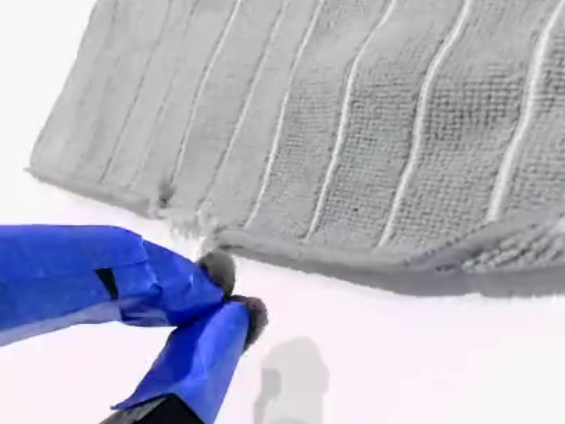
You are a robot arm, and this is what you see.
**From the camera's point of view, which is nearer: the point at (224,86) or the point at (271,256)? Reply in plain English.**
Closer: the point at (271,256)

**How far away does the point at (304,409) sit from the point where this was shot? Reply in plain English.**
About 15.8 centimetres.

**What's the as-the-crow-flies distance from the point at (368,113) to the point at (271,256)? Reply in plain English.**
They're about 5.0 centimetres apart.

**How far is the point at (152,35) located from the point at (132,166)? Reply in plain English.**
roughly 6.4 centimetres

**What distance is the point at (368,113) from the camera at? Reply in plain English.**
It's about 16.7 centimetres away.

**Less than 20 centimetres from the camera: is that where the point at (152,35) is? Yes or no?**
no

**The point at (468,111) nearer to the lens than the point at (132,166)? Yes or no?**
yes

